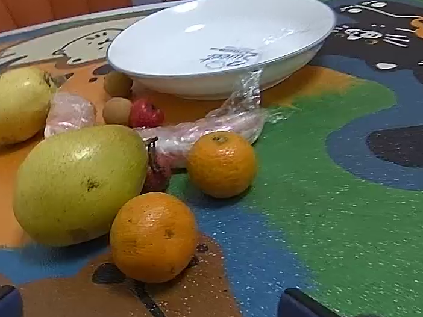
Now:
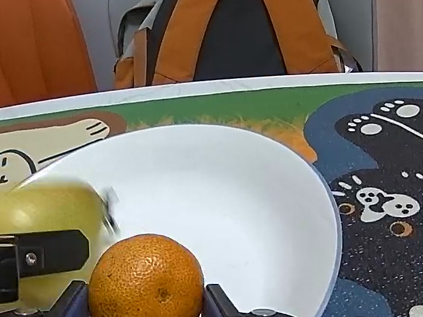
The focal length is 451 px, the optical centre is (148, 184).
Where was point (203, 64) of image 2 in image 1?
hidden
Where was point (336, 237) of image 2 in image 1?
[332, 17]
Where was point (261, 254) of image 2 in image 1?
[293, 42]
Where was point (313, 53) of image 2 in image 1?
out of view
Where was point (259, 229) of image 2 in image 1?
[291, 34]
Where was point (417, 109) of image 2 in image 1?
[384, 5]
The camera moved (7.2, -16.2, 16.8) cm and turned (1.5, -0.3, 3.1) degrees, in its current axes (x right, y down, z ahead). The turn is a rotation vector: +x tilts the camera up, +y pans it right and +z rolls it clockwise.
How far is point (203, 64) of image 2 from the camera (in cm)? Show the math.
In image 1: hidden, so can't triangulate
Depth by eye ≈ 61.0 cm
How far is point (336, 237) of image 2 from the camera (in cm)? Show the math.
In image 1: (332, 17)
Lens distortion: too large to triangulate
Depth by eye ≈ 17.2 cm
